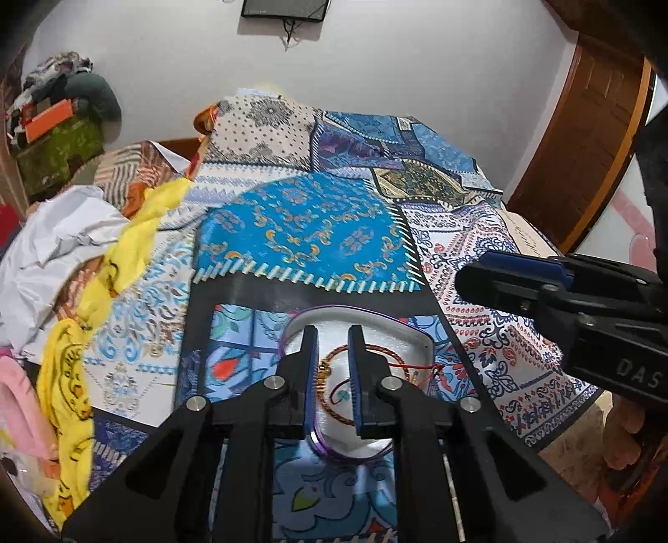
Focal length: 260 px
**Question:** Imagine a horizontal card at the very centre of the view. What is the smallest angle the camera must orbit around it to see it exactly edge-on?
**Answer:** around 47 degrees

